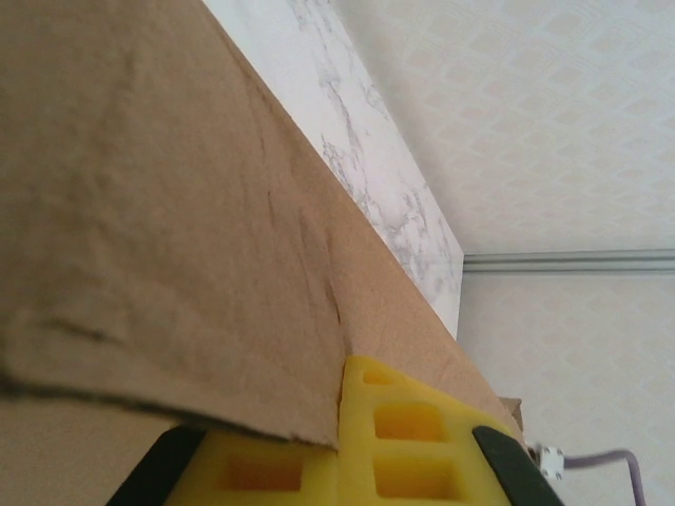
Relative to the gripper, the cardboard near (195, 273) is on the left.
The depth at the cardboard near (195, 273) is 0.061m.
The gripper-frame vertical offset from the gripper line to the cardboard near (195, 273) comes out to 0.040m up.
